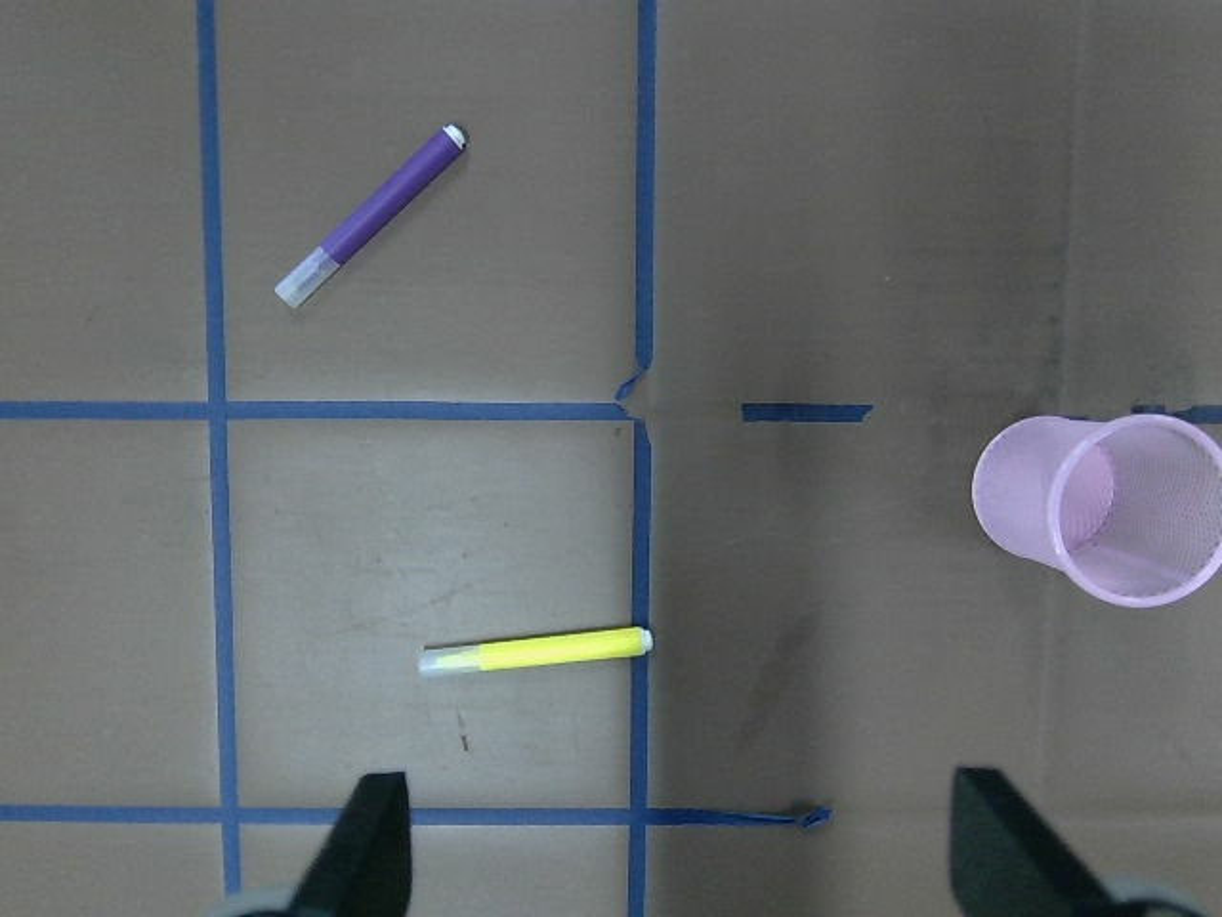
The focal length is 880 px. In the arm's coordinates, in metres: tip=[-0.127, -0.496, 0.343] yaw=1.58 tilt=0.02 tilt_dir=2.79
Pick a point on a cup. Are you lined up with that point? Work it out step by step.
Cup: pixel (1114, 501)
Spot straight below the gripper: (633, 510)
Offset right in the image: about 0.271 m
Offset up in the image: about 0.004 m
Image right, in the arm's axes = (cos(yaw), sin(yaw)) = (cos(1.58), sin(1.58)) = (-0.009, 1.000)
Image up, in the arm's axes = (-sin(yaw), cos(yaw)) = (-1.000, -0.009)
Move = offset right * image right + offset up * image up = 0.271 * (-0.009, 1.000) + 0.004 * (-1.000, -0.009) = (-0.006, 0.271) m
Goal = tip + move = (-0.127, -0.496) + (-0.006, 0.271) = (-0.133, -0.225) m
Length of the move = sqrt((-0.006)^2 + 0.271^2) = 0.271 m
Lined up (within 0.02 m)? 0.271 >= 0.02, so no
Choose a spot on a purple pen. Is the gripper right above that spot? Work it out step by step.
Purple pen: pixel (447, 144)
Spot straight below the gripper: (633, 510)
Offset right in the image: about -0.099 m
Offset up in the image: about 0.203 m
Image right, in the arm's axes = (cos(yaw), sin(yaw)) = (cos(1.58), sin(1.58)) = (-0.009, 1.000)
Image up, in the arm's axes = (-sin(yaw), cos(yaw)) = (-1.000, -0.009)
Move = offset right * image right + offset up * image up = -0.099 * (-0.009, 1.000) + 0.203 * (-1.000, -0.009) = (-0.202, -0.101) m
Goal = tip + move = (-0.127, -0.496) + (-0.202, -0.101) = (-0.329, -0.597) m
Length of the move = sqrt((-0.202)^2 + (-0.101)^2) = 0.226 m
Lined up (within 0.02 m)? 0.226 >= 0.02, so no
